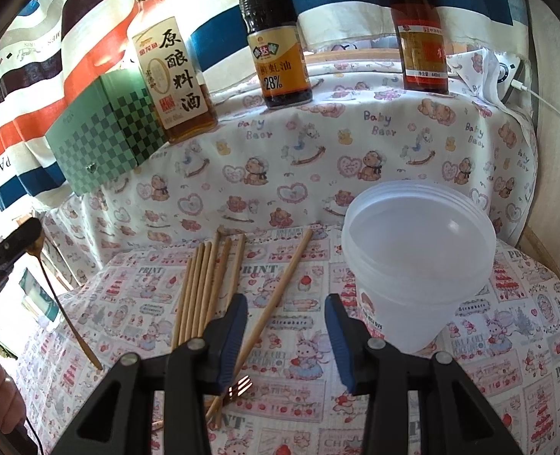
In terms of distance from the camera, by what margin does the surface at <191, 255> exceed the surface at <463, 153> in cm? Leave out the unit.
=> 10.7
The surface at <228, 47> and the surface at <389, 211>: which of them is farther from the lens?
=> surface at <228, 47>
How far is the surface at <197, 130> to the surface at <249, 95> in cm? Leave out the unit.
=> 10.7
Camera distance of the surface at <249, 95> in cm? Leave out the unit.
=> 30.1
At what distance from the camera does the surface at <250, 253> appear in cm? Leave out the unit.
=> 28.4
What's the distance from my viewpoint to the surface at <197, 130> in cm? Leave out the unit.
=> 25.2
